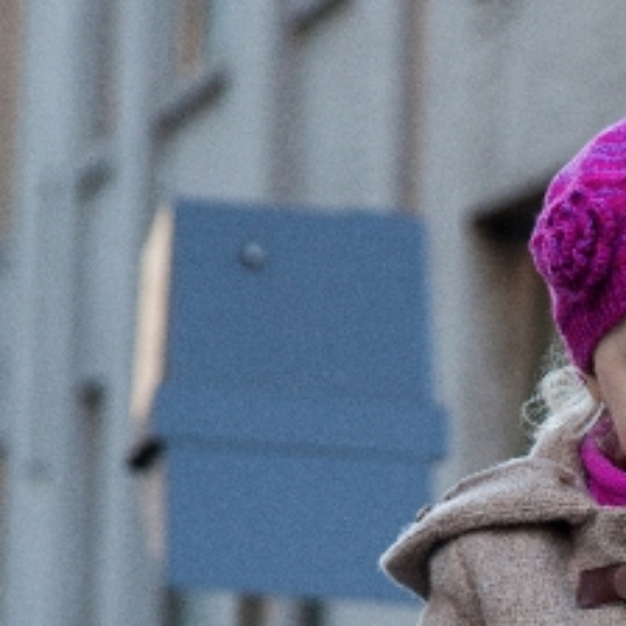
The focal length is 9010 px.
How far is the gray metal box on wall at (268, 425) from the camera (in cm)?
764.8
